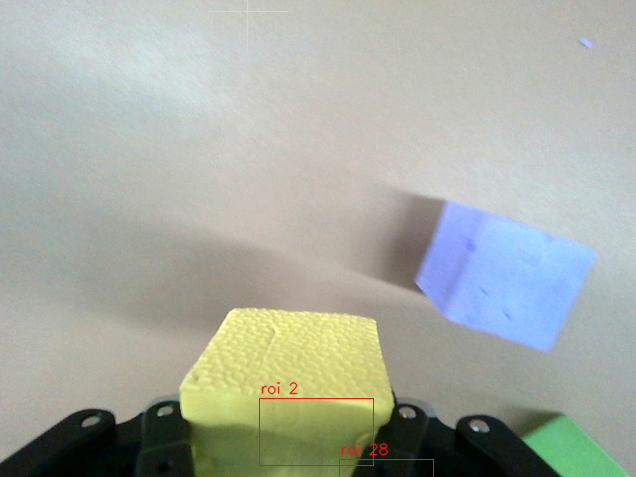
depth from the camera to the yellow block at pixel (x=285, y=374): 115 millimetres
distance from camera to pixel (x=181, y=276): 260 millimetres
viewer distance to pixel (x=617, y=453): 288 millimetres
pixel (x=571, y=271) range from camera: 198 millimetres
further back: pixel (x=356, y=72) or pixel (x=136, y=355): pixel (x=136, y=355)
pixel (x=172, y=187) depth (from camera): 248 millimetres
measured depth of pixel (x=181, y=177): 247 millimetres
